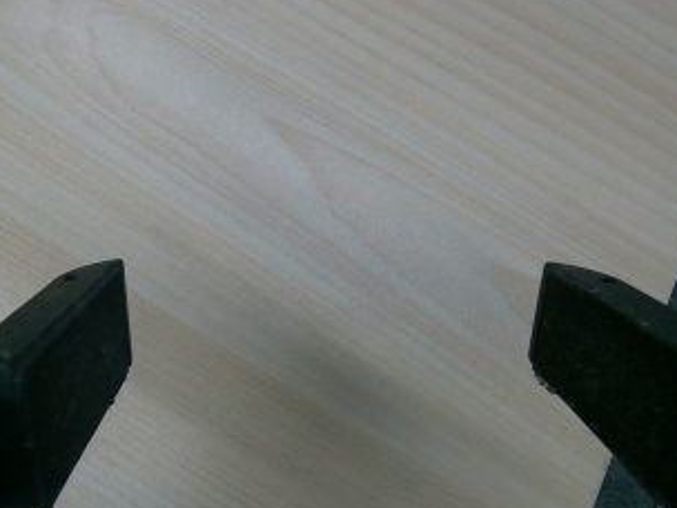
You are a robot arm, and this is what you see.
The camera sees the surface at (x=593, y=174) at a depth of 18 cm.
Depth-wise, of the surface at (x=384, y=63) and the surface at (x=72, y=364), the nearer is the surface at (x=72, y=364).
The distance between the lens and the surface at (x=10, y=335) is 6 cm.
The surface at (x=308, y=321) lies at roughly 15 cm from the camera.
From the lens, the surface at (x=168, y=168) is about 15 cm away.
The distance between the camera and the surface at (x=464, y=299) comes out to 16 cm.
